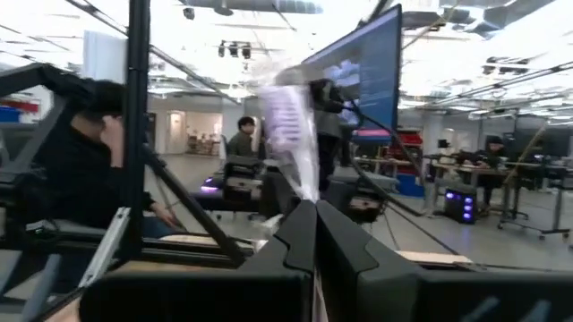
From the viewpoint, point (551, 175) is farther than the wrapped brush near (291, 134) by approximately 3.89 metres.
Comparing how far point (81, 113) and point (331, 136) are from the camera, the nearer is point (331, 136).
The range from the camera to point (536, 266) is 2.99 metres.
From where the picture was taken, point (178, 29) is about 4.27 metres away.
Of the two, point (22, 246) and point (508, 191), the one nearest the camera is point (22, 246).
